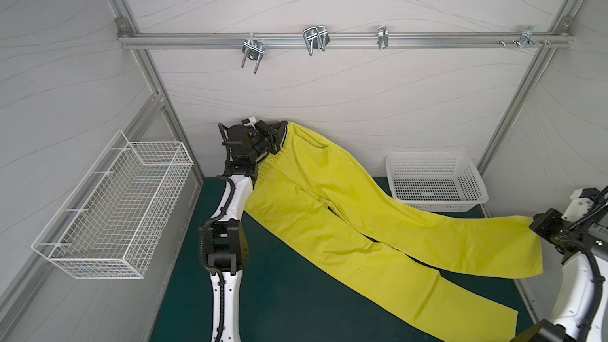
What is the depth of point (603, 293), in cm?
44.5
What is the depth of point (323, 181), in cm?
104.4
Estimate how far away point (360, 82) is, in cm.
94.0
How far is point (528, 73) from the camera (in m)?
0.906
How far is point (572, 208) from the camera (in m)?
0.662
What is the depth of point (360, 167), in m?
1.008
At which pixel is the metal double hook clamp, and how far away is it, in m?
(317, 37), 0.781 m
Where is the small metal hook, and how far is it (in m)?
(383, 38), 0.800 m
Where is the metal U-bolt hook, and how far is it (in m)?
(254, 48), 0.799 m
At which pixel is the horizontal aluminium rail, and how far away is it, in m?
(125, 40), 0.787 m
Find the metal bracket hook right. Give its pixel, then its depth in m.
(527, 38), 0.777 m
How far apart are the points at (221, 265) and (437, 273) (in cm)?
66.2
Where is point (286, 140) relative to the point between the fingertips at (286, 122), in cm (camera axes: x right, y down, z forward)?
-0.2, 5.5, 1.6
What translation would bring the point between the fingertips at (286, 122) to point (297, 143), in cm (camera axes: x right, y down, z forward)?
3.5, 6.5, 1.3
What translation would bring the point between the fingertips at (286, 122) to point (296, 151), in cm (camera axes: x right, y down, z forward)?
3.1, 9.0, 2.7
